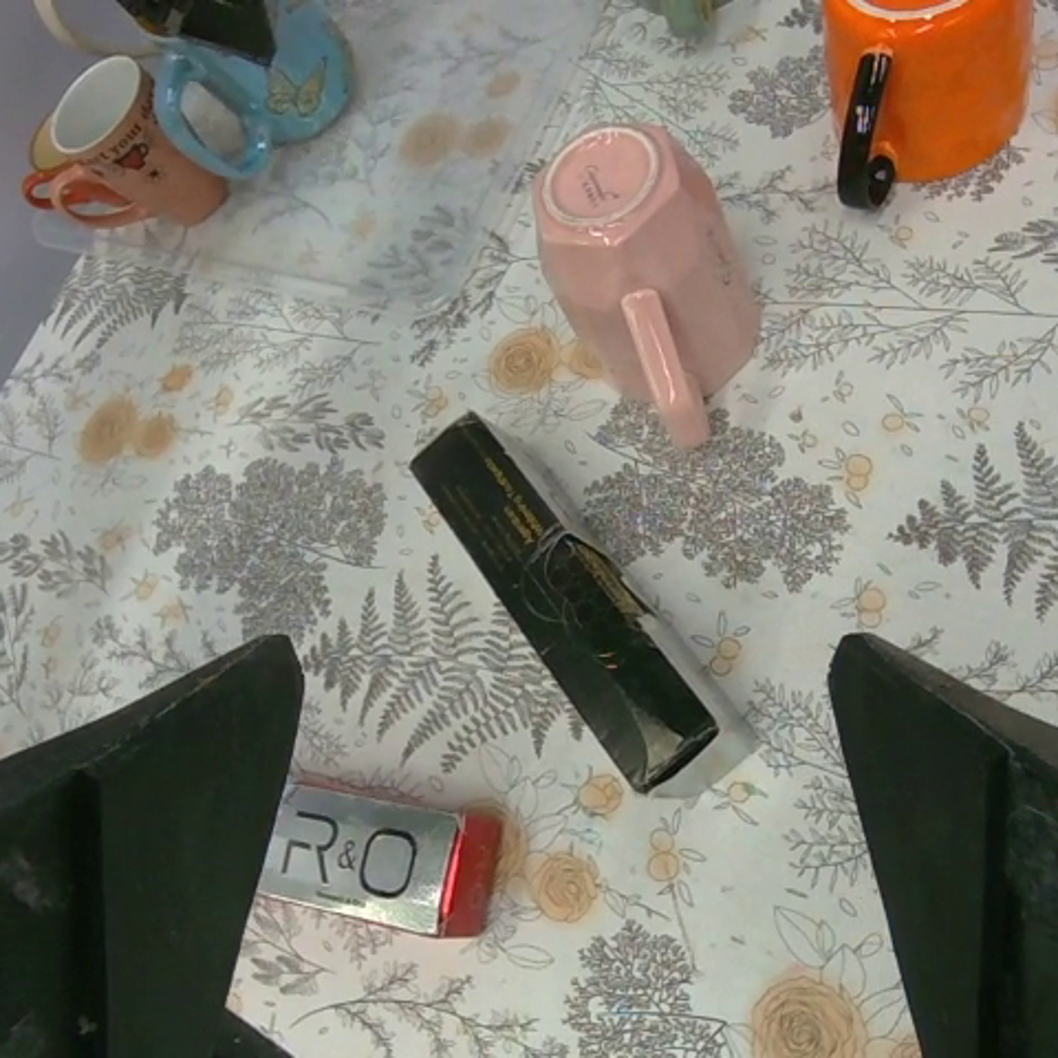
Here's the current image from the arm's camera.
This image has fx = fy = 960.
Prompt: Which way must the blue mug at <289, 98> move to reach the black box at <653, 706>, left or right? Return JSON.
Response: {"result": "right"}

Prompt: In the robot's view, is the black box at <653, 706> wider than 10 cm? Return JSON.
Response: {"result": false}

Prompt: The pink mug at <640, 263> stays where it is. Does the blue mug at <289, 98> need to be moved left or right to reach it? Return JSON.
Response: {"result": "right"}

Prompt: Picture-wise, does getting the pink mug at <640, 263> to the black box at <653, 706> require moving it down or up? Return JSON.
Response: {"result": "down"}

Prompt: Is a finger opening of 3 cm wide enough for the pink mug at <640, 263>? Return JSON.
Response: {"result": false}

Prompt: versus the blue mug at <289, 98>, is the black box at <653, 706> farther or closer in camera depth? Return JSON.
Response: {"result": "closer"}

